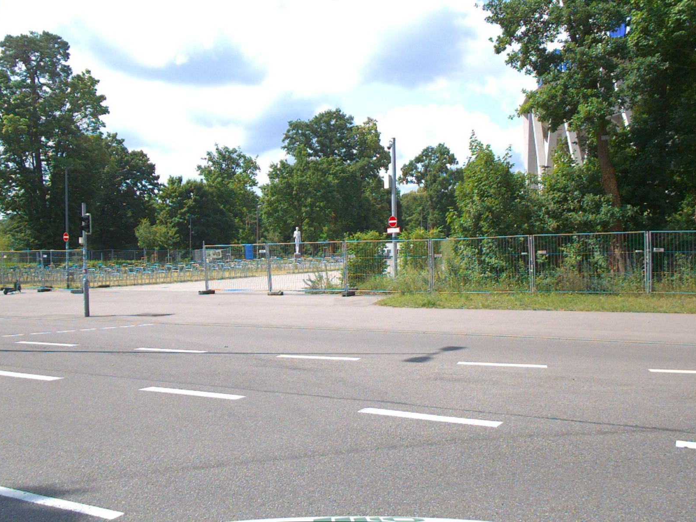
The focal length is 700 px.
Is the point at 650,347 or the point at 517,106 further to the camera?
the point at 517,106

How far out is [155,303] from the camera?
84.6 ft

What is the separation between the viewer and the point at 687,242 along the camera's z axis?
84.9ft

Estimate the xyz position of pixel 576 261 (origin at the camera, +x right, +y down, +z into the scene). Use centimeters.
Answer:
(760, 1, 2355)

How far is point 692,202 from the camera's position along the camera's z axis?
31.1m

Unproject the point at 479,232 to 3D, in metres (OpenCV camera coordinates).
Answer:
(4.76, -1.00, 25.54)

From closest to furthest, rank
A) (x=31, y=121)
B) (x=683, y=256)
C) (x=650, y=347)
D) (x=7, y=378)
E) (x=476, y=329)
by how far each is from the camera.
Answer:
(x=7, y=378), (x=650, y=347), (x=476, y=329), (x=683, y=256), (x=31, y=121)

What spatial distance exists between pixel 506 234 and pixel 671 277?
5.58 meters

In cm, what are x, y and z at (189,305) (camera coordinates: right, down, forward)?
(-563, 149, 2482)

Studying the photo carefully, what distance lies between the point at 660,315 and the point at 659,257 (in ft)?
31.7

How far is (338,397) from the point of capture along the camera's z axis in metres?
8.04

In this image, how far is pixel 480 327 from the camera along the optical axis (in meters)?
16.4

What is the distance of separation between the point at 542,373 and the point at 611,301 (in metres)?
11.4

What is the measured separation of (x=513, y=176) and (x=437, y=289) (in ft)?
18.8

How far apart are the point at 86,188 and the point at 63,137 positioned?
4771mm

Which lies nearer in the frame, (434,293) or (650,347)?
(650,347)

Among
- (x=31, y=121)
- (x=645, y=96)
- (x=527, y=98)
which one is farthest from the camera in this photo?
(x=31, y=121)

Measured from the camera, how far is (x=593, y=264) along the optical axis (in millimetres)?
26100

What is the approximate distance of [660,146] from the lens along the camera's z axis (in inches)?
1025

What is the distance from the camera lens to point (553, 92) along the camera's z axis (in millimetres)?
23044

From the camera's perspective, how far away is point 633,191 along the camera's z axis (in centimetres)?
2650

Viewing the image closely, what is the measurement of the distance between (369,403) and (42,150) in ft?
200
